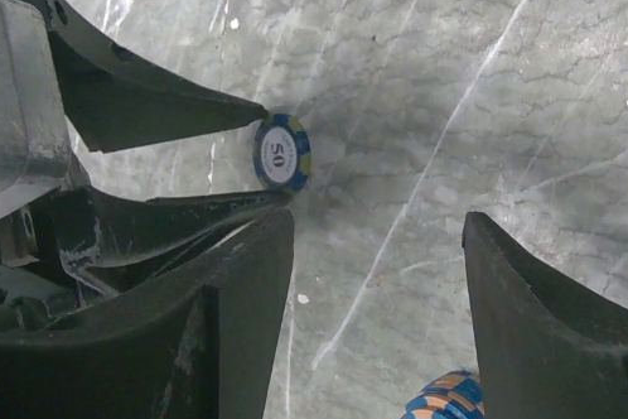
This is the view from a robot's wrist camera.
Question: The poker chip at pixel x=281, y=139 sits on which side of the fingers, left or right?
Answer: left

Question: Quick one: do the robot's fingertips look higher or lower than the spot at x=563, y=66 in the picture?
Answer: lower

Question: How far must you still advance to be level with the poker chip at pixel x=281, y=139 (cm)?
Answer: 8.8 cm

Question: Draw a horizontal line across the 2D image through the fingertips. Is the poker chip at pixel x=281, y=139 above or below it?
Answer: above

